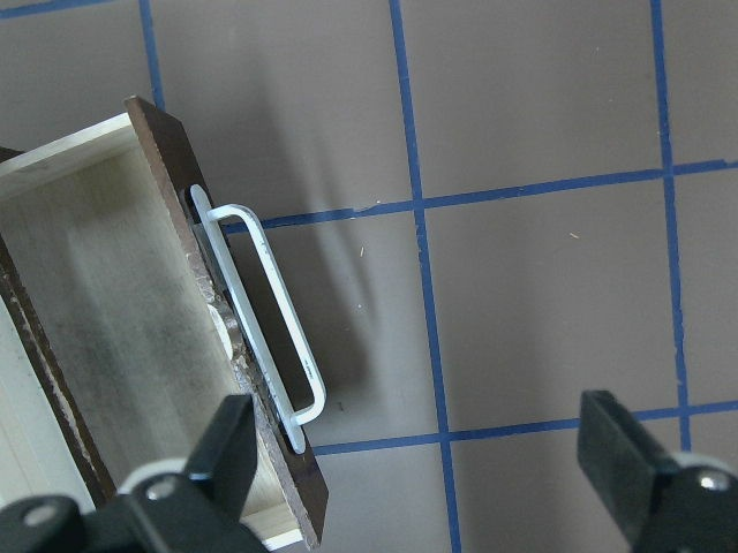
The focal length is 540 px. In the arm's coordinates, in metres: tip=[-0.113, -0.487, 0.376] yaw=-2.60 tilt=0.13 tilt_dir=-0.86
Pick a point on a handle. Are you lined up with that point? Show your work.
Handle: pixel (296, 334)
Spot straight below the gripper: (407, 285)
Gap right in the image ≈ -0.079 m
Gap up in the image ≈ -0.020 m
Image right, in the arm's axes = (cos(yaw), sin(yaw)) = (cos(-2.60), sin(-2.60)) = (-0.857, -0.516)
Image up, in the arm's axes = (-sin(yaw), cos(yaw)) = (0.516, -0.857)
Move = gap right × image right + gap up × image up = -0.079 × (-0.857, -0.516) + (-0.020) × (0.516, -0.857) = (0.057, 0.058) m
Target = tip + move = (-0.113, -0.487) + (0.057, 0.058) = (-0.056, -0.429) m
Distance to move = √(0.057² + 0.058²) = 0.081 m
Lined up (within 0.02 m)? 0.081 ≥ 0.02, so no
